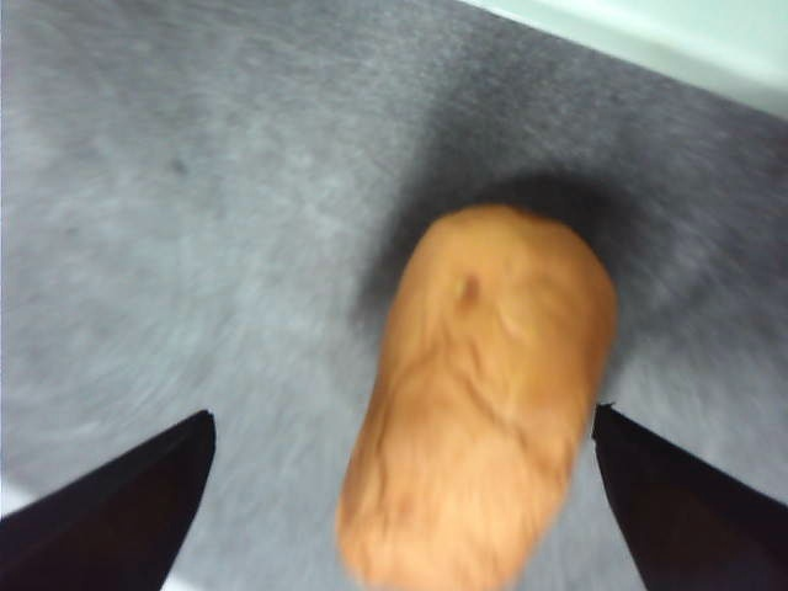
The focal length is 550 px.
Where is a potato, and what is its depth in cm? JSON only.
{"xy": [486, 394], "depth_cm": 10.6}
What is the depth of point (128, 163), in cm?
16.9
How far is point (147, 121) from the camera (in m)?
0.165
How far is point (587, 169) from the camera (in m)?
0.137
